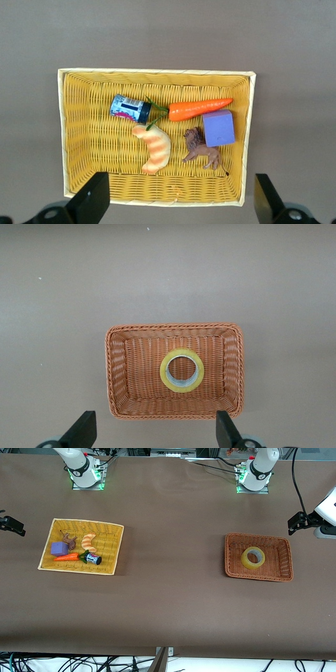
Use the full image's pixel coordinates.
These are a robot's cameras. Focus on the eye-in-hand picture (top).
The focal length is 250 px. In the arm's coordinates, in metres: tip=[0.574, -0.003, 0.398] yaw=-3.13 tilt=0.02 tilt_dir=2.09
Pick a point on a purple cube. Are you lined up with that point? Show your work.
Purple cube: at (218, 127)
Going straight down, the gripper lands at: (192, 93)
Offset right in the picture ≈ 0.053 m
Offset up in the picture ≈ -0.065 m
Picture right, in the arm's axes = (cos(yaw), sin(yaw)) = (cos(-3.13), sin(-3.13)) = (-1.000, -0.012)
Picture up, in the arm's axes = (-sin(yaw), cos(yaw)) = (0.012, -1.000)
Move = offset right × picture right + offset up × picture up = 0.053 × (-1.000, -0.012) + (-0.065) × (0.012, -1.000) = (-0.054, 0.064) m
Target = tip + move = (0.574, -0.003) + (-0.054, 0.064) = (0.520, 0.061) m
Length of the move = √((-0.054)² + 0.064²) = 0.084 m
Lined up (within 0.02 m)? 0.084 ≥ 0.02, so no
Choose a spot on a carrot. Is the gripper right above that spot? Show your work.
Carrot: at (199, 108)
Going straight down, the gripper lands at: (192, 93)
Offset right in the picture ≈ 0.015 m
Offset up in the picture ≈ -0.030 m
Picture right, in the arm's axes = (cos(yaw), sin(yaw)) = (cos(-3.13), sin(-3.13)) = (-1.000, -0.012)
Picture up, in the arm's axes = (-sin(yaw), cos(yaw)) = (0.012, -1.000)
Move = offset right × picture right + offset up × picture up = 0.015 × (-1.000, -0.012) + (-0.030) × (0.012, -1.000) = (-0.015, 0.030) m
Target = tip + move = (0.574, -0.003) + (-0.015, 0.030) = (0.559, 0.027) m
Length of the move = √((-0.015)² + 0.030²) = 0.034 m
Lined up (within 0.02 m)? 0.034 ≥ 0.02, so no
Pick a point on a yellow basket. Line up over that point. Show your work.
Yellow basket: at (155, 71)
Going straight down, the gripper lands at: (192, 93)
Offset right in the picture ≈ -0.070 m
Offset up in the picture ≈ 0.052 m
Picture right, in the arm's axes = (cos(yaw), sin(yaw)) = (cos(-3.13), sin(-3.13)) = (-1.000, -0.012)
Picture up, in the arm's axes = (-sin(yaw), cos(yaw)) = (0.012, -1.000)
Move = offset right × picture right + offset up × picture up = -0.070 × (-1.000, -0.012) + 0.052 × (0.012, -1.000) = (0.071, -0.051) m
Target = tip + move = (0.574, -0.003) + (0.071, -0.051) = (0.645, -0.054) m
Length of the move = √(0.071² + (-0.051)²) = 0.087 m
Lined up already (within 0.02 m)? 0.087 ≥ 0.02, so no
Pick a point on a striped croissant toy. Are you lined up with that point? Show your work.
Striped croissant toy: at (155, 149)
Going straight down, the gripper lands at: (192, 93)
Offset right in the picture ≈ -0.082 m
Offset up in the picture ≈ -0.117 m
Picture right, in the arm's axes = (cos(yaw), sin(yaw)) = (cos(-3.13), sin(-3.13)) = (-1.000, -0.012)
Picture up, in the arm's axes = (-sin(yaw), cos(yaw)) = (0.012, -1.000)
Move = offset right × picture right + offset up × picture up = -0.082 × (-1.000, -0.012) + (-0.117) × (0.012, -1.000) = (0.081, 0.118) m
Target = tip + move = (0.574, -0.003) + (0.081, 0.118) = (0.655, 0.115) m
Length of the move = √(0.081² + 0.118²) = 0.143 m
Lined up (within 0.02 m)? 0.143 ≥ 0.02, so no
